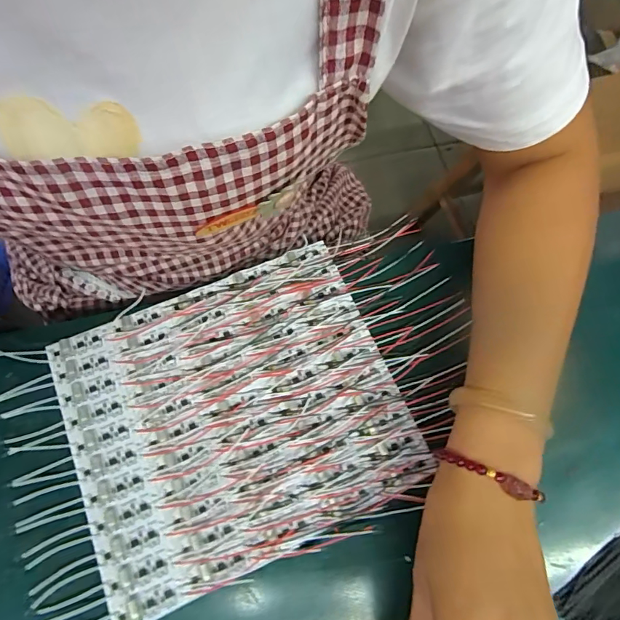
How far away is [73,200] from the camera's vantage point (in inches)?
8.47

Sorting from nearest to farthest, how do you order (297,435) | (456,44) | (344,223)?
(456,44) → (297,435) → (344,223)

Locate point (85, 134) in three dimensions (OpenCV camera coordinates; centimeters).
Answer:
(-10.9, -8.6, 20.1)

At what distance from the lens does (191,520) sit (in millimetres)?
295

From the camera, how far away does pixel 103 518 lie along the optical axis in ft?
0.97

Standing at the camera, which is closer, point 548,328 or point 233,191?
point 233,191

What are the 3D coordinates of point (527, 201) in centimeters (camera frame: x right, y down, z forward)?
(15.1, -7.6, 29.6)

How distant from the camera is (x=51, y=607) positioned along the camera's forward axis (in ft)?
0.90

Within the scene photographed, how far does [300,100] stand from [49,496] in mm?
298

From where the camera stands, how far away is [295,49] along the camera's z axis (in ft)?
0.63

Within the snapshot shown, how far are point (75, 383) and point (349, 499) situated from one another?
215mm

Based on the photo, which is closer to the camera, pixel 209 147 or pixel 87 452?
pixel 209 147

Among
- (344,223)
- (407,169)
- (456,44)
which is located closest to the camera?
(456,44)

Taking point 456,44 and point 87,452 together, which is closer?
point 456,44

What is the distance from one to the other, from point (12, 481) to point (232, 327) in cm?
17.9

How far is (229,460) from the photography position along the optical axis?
31.2cm

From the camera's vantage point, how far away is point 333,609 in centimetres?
29.4

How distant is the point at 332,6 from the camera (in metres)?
0.18

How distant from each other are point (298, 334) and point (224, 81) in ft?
0.65

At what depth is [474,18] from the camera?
0.21m

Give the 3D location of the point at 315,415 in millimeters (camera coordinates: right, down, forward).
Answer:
(4, 77, 327)

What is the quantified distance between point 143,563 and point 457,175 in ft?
3.33

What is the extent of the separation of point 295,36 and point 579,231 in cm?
22.3
